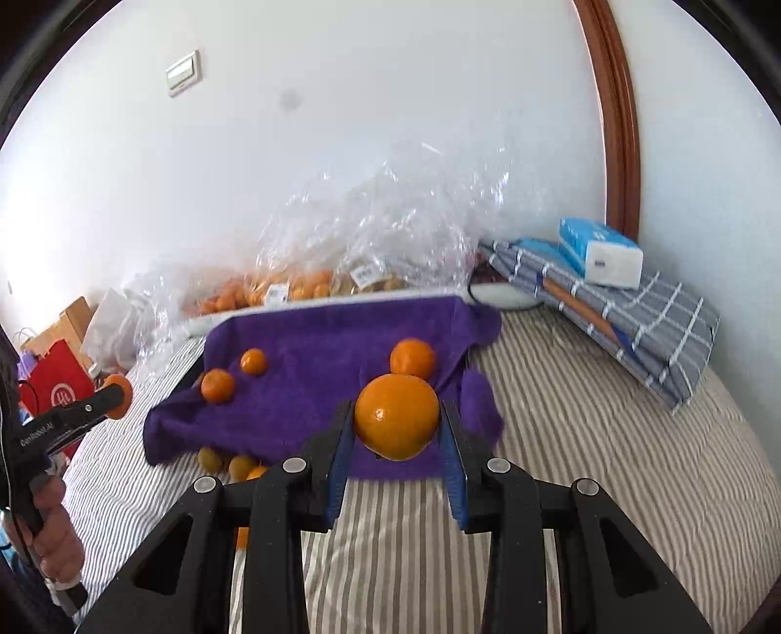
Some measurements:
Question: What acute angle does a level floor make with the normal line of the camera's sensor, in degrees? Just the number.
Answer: 31

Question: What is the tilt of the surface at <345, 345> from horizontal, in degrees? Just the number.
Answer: 1

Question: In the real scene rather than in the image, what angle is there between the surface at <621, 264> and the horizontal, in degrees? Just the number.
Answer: 85

